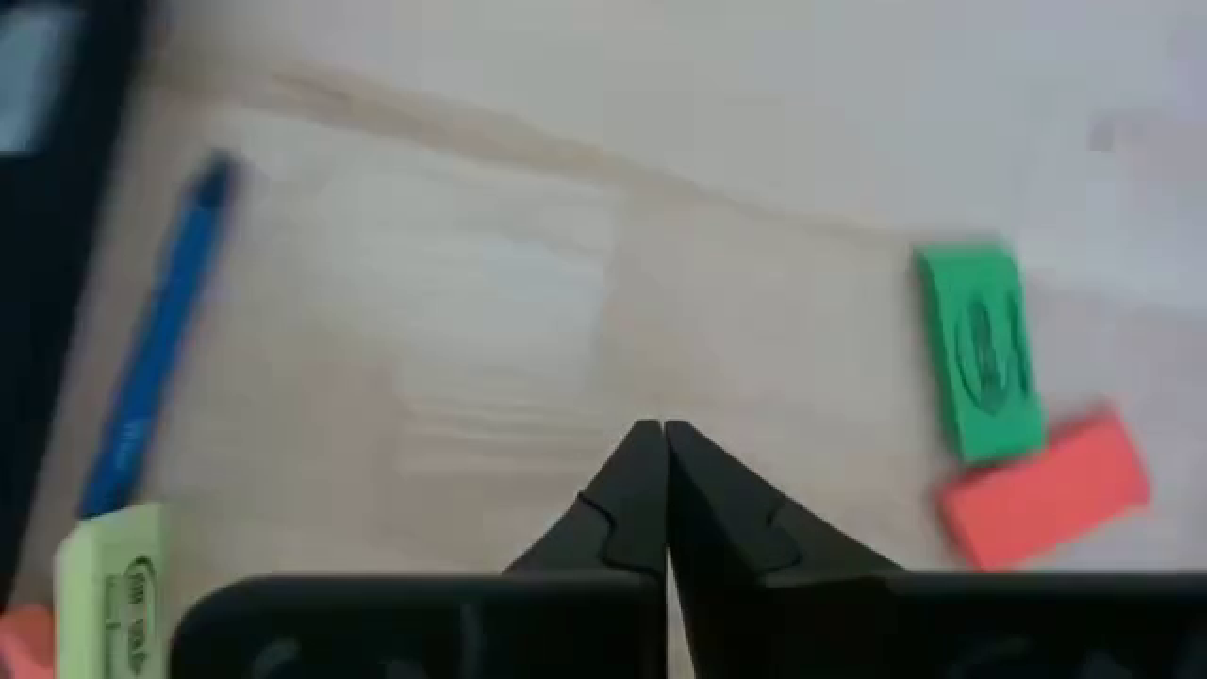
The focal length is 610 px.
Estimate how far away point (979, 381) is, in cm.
13.7
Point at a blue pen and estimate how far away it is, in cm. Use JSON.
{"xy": [198, 229], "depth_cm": 14.0}
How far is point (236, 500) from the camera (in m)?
0.140
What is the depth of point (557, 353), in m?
0.142
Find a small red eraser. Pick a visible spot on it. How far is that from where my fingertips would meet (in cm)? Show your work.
Where the fingertips would meet: at (665, 451), depth ≈ 11.0 cm
Small red eraser: at (1025, 506), depth ≈ 13.6 cm
Ahead = object depth - fingertip depth = 13.6 - 11.0 = 2.6 cm
Right of the fingertips ≈ 8.4 cm
Down from the fingertips ≈ 1.7 cm
Distance = √(ahead² + right² + down²) = √(2.6² + 8.4² + 1.7²) = 9.0 cm
